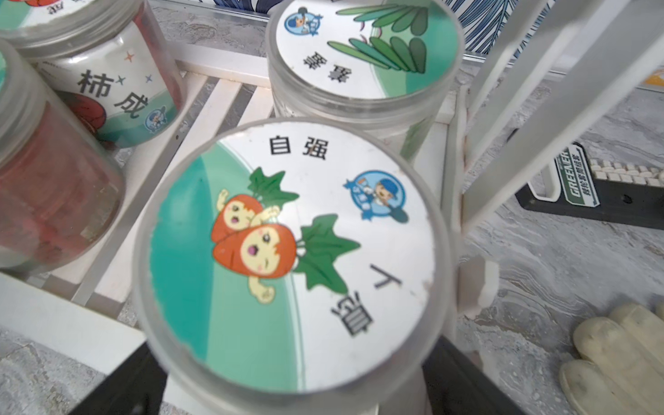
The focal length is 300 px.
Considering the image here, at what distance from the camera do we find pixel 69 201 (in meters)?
0.142

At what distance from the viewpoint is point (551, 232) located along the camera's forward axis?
339 mm

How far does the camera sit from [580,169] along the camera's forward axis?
0.355 metres

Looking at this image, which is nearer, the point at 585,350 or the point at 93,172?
the point at 93,172

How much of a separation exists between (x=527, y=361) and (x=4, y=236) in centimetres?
36.9

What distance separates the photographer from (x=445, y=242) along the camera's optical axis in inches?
3.06

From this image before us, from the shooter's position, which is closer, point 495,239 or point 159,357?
point 159,357

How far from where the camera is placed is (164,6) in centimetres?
47.9

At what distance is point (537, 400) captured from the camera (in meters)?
0.277

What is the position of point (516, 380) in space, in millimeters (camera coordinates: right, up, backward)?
(149, -131, -281)

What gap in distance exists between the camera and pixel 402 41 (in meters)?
0.125

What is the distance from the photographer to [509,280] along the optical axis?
1.030 ft

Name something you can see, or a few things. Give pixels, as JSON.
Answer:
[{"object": "tilted jar", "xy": [292, 244]}]

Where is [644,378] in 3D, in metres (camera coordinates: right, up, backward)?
(0.240, -0.122, -0.277)

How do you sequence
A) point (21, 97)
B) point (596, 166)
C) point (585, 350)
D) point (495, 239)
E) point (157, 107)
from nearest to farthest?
point (21, 97) → point (157, 107) → point (585, 350) → point (495, 239) → point (596, 166)

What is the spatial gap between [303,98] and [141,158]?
144 mm

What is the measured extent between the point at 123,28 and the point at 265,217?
0.149 metres

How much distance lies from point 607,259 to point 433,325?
35.8 centimetres
